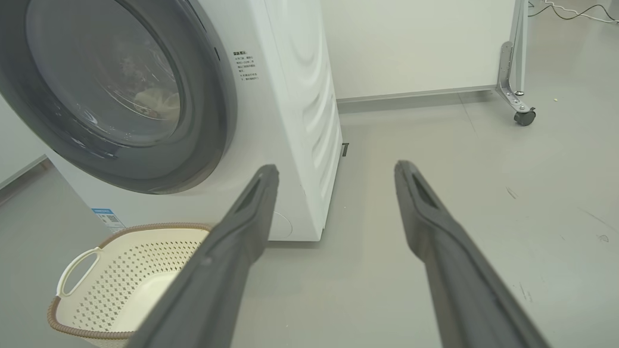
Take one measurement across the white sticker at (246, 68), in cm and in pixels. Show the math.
Actual size ≈ 4.6 cm
Opposite edges: (242, 51), (249, 80)
Apparent size = √((249 − 242)² + (80 − 51)²) = 30 px
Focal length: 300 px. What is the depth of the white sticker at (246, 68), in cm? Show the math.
Depth = focal length × actual size ÷ apparent size = 300 × 4.6 ÷ 30 = 46.0 cm
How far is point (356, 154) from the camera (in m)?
1.006
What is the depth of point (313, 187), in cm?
64.9
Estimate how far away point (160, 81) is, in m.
0.598
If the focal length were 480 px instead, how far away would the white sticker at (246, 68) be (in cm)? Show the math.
Depth = focal length × actual size ÷ apparent size = 480 × 4.6 ÷ 30 = 73.6 cm
